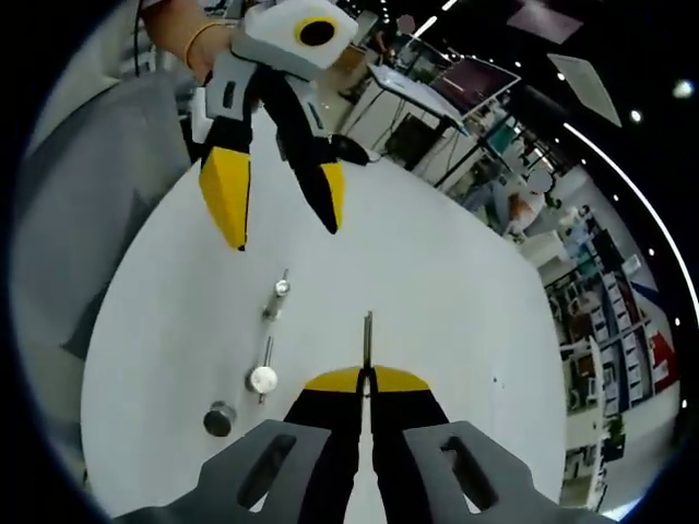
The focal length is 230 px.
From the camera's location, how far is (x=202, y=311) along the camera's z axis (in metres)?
0.184

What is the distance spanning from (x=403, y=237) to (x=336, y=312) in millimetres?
199

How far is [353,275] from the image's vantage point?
0.301m

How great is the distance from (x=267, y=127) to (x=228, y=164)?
0.402 m

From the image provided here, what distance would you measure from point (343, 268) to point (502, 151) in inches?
70.08

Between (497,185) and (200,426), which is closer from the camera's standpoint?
(200,426)

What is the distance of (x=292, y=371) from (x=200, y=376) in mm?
92

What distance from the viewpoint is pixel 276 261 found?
255 millimetres

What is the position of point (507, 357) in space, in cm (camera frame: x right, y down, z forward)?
(31.1, 19.7, 39.6)

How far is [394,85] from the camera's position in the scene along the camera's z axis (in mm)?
434

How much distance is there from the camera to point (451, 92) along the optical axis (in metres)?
0.532

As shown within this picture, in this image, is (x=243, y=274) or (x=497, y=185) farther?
(x=497, y=185)

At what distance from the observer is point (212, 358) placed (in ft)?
0.554

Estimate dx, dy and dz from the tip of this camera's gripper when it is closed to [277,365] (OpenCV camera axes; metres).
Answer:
(-0.085, 0.035, 0.074)

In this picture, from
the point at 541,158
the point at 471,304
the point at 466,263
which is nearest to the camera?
the point at 471,304

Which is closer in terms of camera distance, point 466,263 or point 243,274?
point 243,274

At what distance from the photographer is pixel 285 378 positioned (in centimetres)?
19.7

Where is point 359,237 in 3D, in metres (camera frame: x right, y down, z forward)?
(-0.002, -0.042, 0.344)

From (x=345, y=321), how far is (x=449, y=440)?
21.9 cm

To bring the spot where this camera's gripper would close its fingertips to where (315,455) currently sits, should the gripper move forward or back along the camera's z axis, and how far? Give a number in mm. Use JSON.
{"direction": "back", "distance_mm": 83}

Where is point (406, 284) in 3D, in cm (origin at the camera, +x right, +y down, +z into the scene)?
(6.8, 2.8, 34.4)

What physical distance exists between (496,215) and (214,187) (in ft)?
7.299

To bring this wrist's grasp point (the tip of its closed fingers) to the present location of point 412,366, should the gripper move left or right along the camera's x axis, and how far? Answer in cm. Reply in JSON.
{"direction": "right", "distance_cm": 6.2}

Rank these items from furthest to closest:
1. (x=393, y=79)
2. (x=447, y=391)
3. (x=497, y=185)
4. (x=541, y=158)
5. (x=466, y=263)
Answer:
(x=541, y=158) > (x=497, y=185) > (x=393, y=79) > (x=466, y=263) > (x=447, y=391)

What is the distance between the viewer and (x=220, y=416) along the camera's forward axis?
104mm

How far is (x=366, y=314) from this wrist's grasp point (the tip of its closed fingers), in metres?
0.156

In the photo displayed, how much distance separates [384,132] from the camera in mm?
1798
